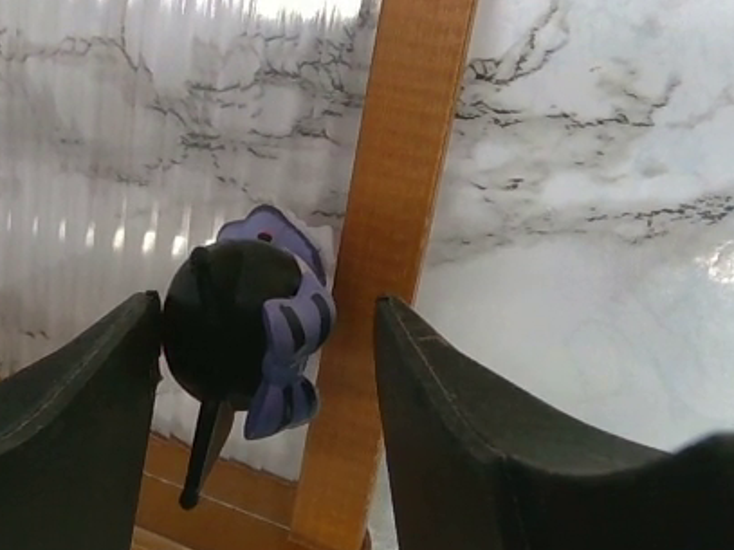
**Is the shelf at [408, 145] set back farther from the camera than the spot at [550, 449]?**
Yes.

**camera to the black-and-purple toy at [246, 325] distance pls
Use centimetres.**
It's roughly 13.6 cm from the lens.

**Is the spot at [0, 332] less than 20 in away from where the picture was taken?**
Yes.

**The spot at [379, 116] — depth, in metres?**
Roughly 0.159 m.

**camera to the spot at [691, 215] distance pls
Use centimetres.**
It's roughly 17.3 cm from the lens.

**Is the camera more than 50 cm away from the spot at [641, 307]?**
No.

